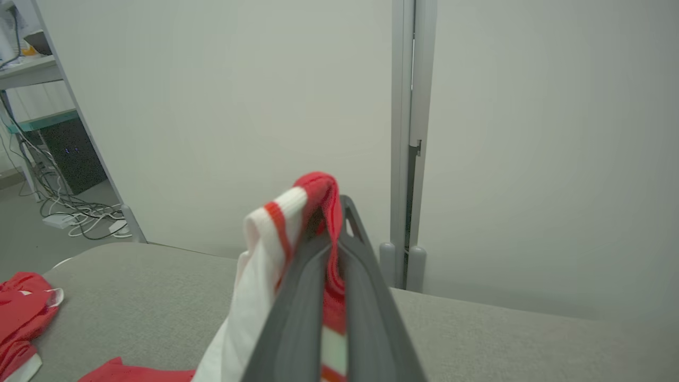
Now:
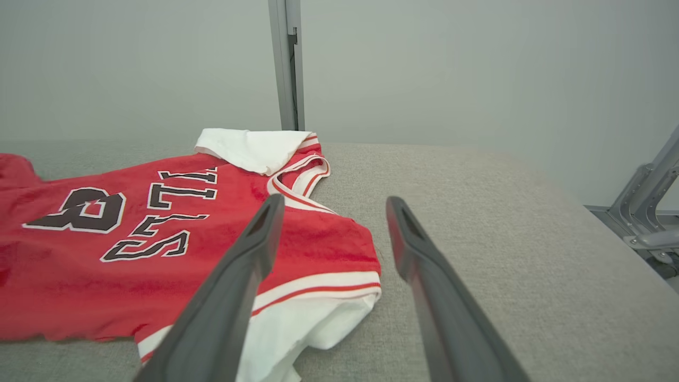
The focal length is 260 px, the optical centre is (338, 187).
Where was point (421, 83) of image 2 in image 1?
[577, 212]
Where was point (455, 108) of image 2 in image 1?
[625, 244]
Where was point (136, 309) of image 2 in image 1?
out of view
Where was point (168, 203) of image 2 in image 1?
out of view
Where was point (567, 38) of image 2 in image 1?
out of view
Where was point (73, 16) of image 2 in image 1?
[206, 125]
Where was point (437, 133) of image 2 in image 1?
[593, 270]
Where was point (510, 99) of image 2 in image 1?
out of view
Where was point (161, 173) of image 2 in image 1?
out of view
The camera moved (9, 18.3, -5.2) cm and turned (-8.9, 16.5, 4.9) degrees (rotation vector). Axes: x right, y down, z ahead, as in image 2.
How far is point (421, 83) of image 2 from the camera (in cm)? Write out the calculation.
In image 1: (577, 212)
Lens distortion: too large to triangulate
Estimated depth ≈ 61.8 cm
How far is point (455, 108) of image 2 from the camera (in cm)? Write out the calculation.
In image 1: (625, 244)
Lens distortion: too large to triangulate
Estimated depth ≈ 64.5 cm
